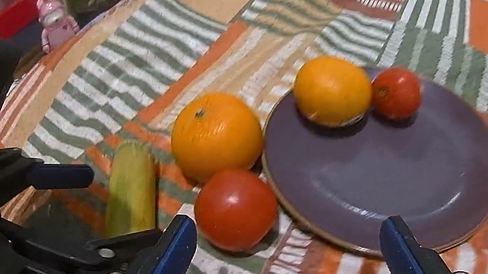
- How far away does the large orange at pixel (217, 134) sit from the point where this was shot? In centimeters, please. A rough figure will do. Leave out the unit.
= 18
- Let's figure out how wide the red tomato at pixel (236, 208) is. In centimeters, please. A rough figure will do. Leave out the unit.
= 4
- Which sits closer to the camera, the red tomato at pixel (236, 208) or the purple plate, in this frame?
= red tomato
